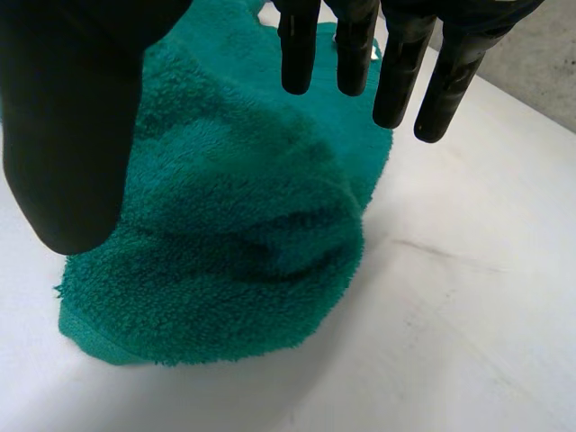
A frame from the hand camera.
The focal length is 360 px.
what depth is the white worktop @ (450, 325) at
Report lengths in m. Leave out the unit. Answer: 0.188
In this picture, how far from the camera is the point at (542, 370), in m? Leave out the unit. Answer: 0.186
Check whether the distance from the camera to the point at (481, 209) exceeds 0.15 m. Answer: yes
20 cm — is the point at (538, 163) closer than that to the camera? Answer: no
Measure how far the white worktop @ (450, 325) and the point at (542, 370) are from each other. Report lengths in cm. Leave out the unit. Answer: 5.4
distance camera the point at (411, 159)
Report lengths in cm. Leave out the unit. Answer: 30.2
